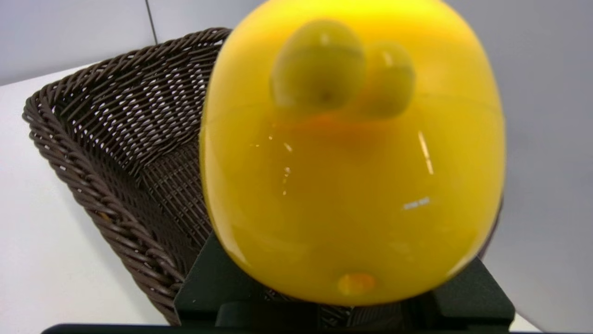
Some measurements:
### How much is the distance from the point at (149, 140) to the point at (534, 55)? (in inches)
11.9 inches

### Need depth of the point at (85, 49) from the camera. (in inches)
16.7 inches

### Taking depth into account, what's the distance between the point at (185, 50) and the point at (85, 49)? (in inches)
9.9 inches

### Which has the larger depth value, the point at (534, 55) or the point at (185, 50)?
the point at (185, 50)

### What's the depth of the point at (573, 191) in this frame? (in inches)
7.0 inches

